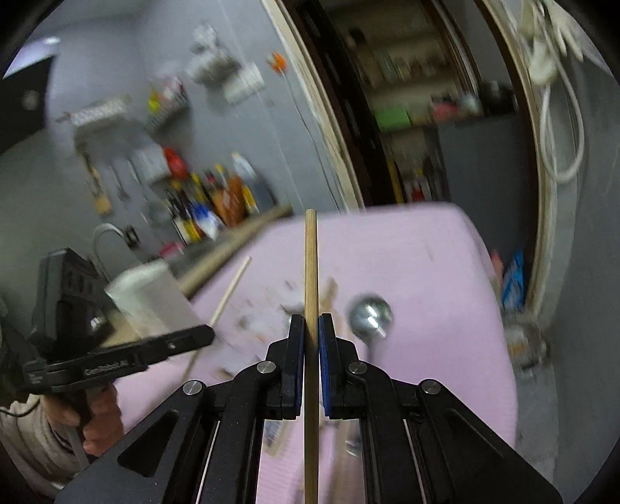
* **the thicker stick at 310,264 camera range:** 13.7cm
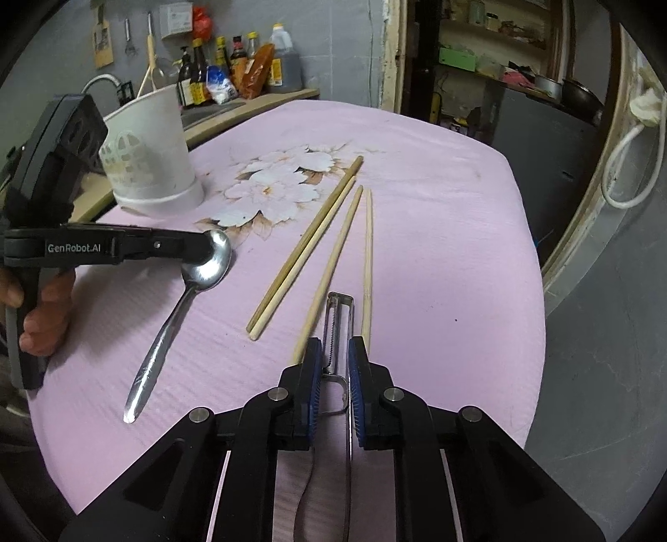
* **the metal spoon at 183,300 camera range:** 15.0cm
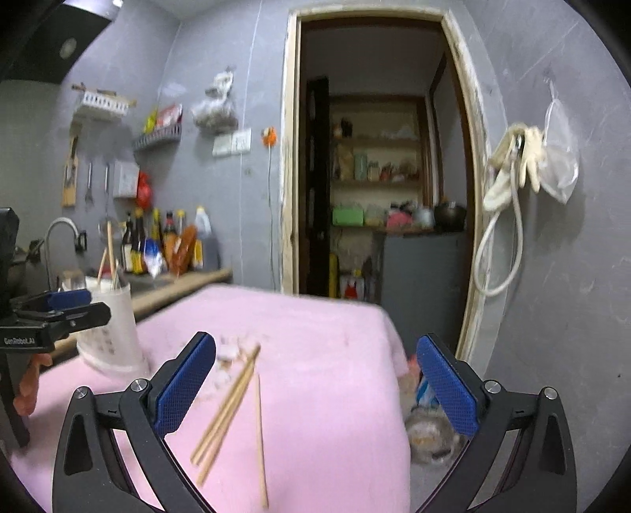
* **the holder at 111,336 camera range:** 22.1cm
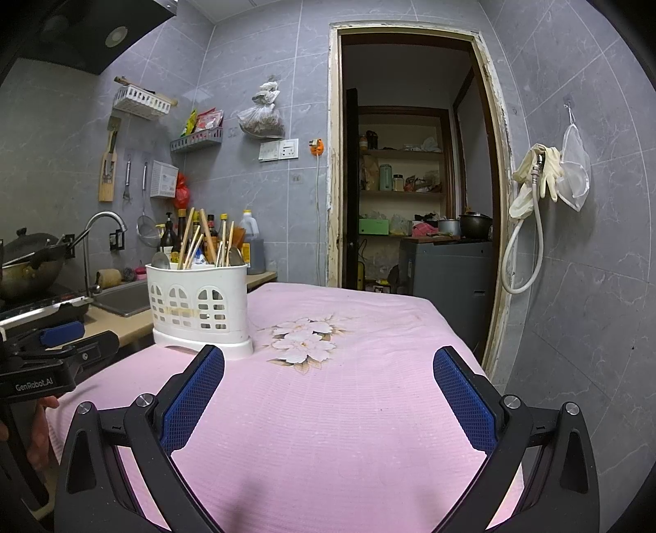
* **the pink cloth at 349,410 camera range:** 22.1cm
